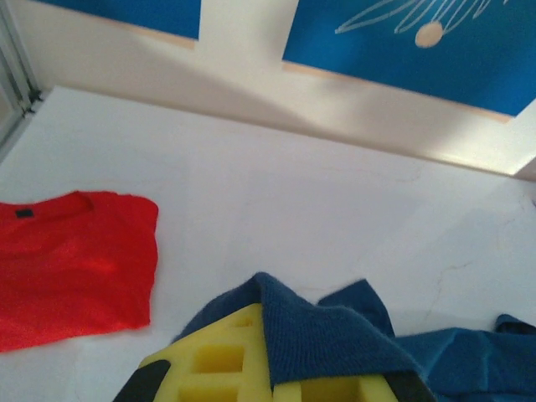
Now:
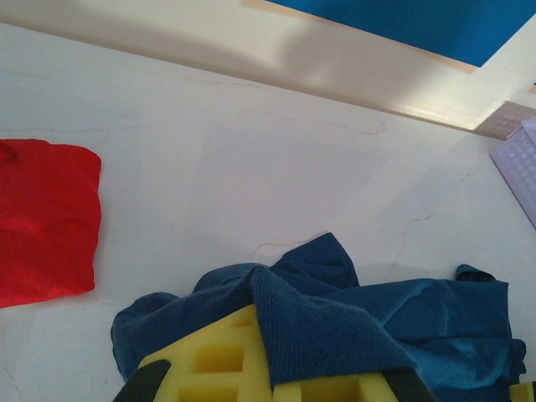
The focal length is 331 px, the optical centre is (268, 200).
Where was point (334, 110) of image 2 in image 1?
[369, 158]
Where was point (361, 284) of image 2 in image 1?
[395, 333]
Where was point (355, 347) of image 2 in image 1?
on the gripper
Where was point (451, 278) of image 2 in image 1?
[490, 329]
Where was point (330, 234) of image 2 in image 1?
[364, 280]
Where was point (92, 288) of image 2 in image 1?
[148, 324]
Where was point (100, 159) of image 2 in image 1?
[157, 207]
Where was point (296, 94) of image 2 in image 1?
[333, 143]
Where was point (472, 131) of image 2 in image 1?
[512, 176]
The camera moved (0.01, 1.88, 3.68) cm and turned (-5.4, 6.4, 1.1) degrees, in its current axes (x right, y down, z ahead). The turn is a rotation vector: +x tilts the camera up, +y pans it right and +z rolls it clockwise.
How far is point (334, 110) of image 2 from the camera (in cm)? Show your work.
In image 1: (369, 158)
Lens distortion: small
Without the rotation = (369, 158) rotated by (5.4, -6.4, -1.1) degrees = (330, 126)
Shift in y = 126 - 110 = 16 px
Pixels from centre = 126 - 200 = -74 px
Depth = (focal length × move down - pixels from centre × move ahead) / shift = (331 × 1.88 - (-74) × 3.68) / 16 = (622.28 - (-272.32)) / 16 = 894.6 / 16 = 55.9 cm
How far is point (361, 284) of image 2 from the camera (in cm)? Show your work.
In image 1: (395, 333)
Lens distortion: small
Without the rotation = (395, 333) rotated by (5.4, -6.4, -1.1) degrees = (353, 292)
Shift in x = 353 - 361 = -8 px, too small to triangulate
Estimated depth ≈ 41.0 cm
